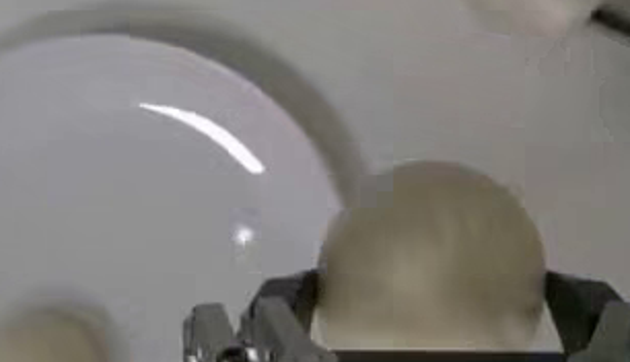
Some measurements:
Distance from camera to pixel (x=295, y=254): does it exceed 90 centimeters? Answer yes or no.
no
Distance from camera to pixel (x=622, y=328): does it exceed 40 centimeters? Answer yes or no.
no
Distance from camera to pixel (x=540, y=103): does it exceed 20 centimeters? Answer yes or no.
yes
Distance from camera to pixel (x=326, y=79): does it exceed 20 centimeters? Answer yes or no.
yes
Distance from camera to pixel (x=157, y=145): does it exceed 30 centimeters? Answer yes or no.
yes
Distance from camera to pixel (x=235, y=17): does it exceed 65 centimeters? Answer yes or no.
no
